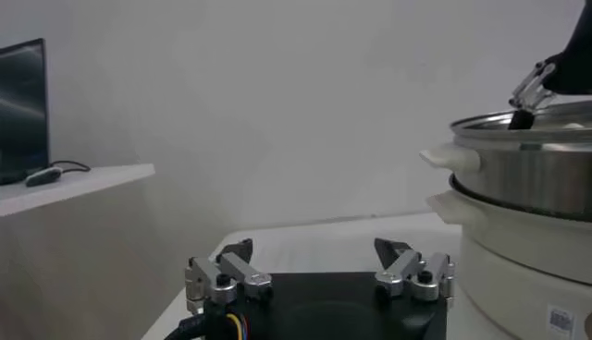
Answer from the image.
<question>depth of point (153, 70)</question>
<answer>0.693 m</answer>
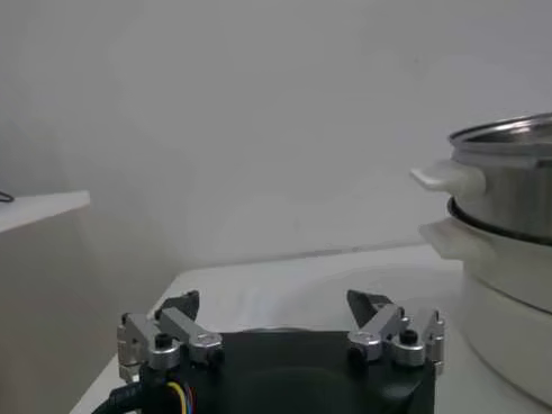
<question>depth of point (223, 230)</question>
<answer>0.731 m</answer>
